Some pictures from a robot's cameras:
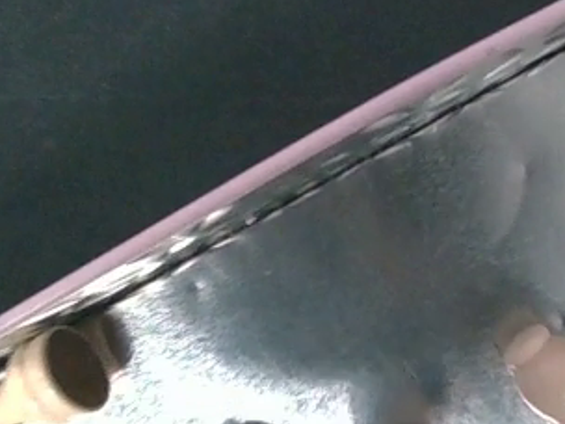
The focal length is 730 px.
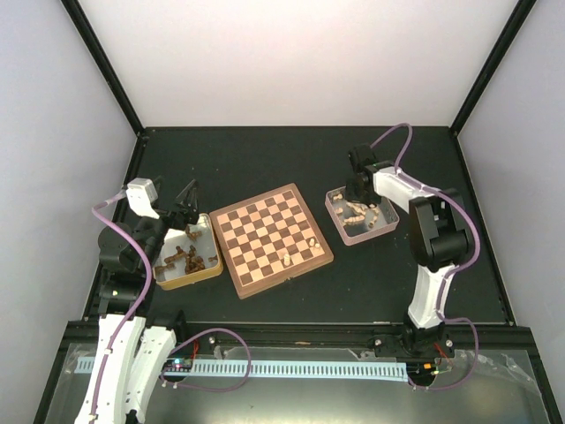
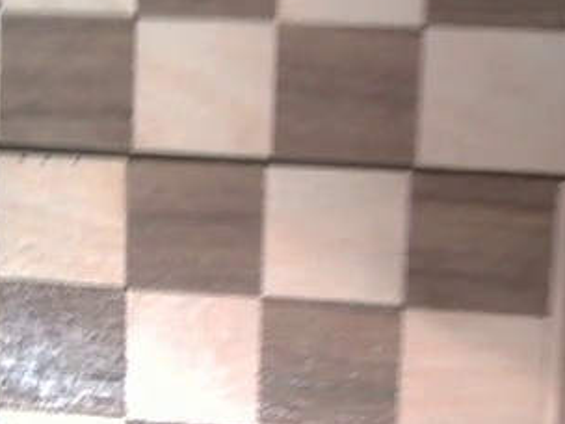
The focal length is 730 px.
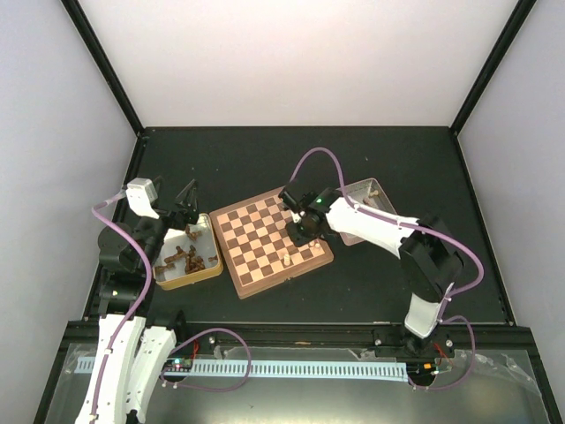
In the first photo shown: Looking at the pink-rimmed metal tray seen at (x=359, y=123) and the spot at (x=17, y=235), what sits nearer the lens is the pink-rimmed metal tray seen at (x=359, y=123).
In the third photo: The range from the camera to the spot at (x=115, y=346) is 16.7 cm.
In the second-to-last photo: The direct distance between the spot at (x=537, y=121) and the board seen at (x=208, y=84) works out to 6.9 cm.
